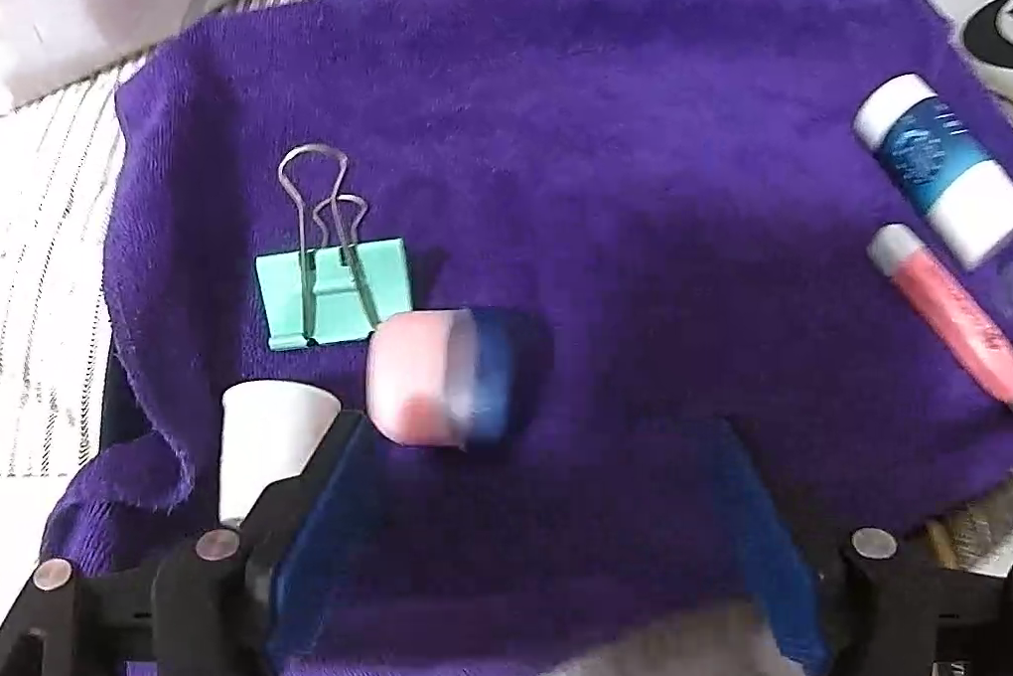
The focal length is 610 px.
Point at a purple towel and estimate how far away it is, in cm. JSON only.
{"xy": [605, 132], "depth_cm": 21.5}
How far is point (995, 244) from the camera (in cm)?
17.5
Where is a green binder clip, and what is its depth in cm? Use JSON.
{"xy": [332, 291], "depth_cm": 15.6}
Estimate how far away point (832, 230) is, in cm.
19.9
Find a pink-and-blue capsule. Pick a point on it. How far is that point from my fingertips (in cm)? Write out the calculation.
Where the fingertips would meet: at (544, 424), depth ≈ 13.1 cm
Pink-and-blue capsule: at (451, 381), depth ≈ 14.0 cm
Forward = object depth - fingertip depth = 14.0 - 13.1 = 0.9 cm
Right of the fingertips ≈ -2.2 cm
Down from the fingertips ≈ -0.8 cm
Distance = sqrt(forward^2 + right^2 + down^2) = sqrt(0.9^2 + (-2.2)^2 + (-0.8)^2) = 2.5 cm
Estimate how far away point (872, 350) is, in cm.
17.4
